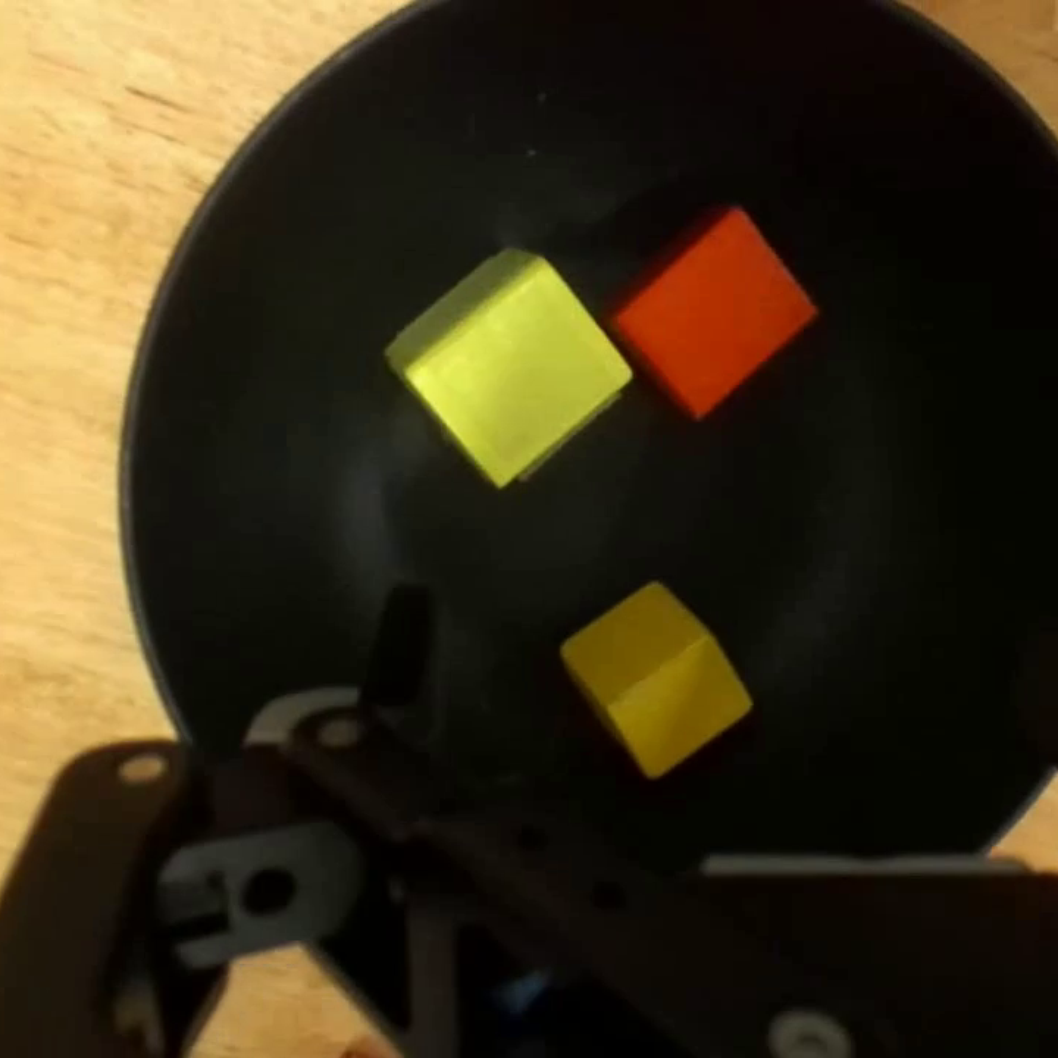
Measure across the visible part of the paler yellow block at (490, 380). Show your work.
Actual span ≈ 3.4 cm
Edges: (440, 423), (581, 304)
Span in pixels = √((581 − 440)² + (423 − 304)²) = 185 px
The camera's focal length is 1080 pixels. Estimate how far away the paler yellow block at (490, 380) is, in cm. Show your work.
Distance = focal length × actual span / span in pixels = 1080 × 3.4 / 185 = 19.8 cm
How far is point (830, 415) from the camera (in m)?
0.237
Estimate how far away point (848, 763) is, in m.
0.221
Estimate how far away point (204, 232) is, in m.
0.155
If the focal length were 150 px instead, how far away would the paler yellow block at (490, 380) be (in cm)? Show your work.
Distance = focal length × actual span / span in pixels = 150 × 3.4 / 185 = 2.8 cm
